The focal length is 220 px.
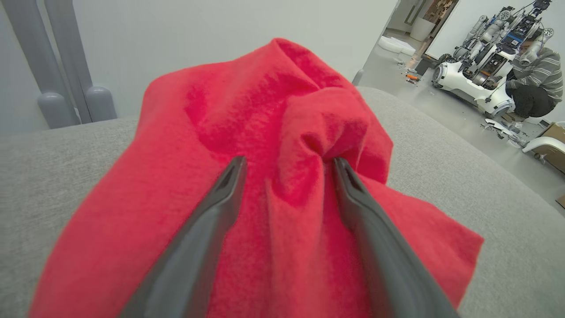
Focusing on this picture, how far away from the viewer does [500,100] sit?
1780mm

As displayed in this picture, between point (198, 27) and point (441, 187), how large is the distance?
51.1cm

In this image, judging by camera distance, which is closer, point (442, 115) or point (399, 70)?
point (442, 115)

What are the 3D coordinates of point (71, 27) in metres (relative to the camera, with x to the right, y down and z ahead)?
(-0.338, -0.199, 0.325)

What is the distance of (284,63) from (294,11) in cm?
55.0

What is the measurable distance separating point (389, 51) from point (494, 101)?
4.512ft

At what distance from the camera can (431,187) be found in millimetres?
243

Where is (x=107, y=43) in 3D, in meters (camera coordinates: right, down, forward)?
(-0.311, -0.192, 0.370)

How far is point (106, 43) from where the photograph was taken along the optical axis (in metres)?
0.367

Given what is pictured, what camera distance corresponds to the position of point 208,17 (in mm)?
441

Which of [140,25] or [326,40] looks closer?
[140,25]

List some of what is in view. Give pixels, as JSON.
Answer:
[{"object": "crouching person", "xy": [536, 84]}]

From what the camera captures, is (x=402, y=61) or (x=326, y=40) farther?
(x=402, y=61)

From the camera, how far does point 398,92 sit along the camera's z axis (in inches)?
68.10

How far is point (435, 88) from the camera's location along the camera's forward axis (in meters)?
2.116

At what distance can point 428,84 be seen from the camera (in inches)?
84.84

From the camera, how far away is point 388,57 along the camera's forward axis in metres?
2.506

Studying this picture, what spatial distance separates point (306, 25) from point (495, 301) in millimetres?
671
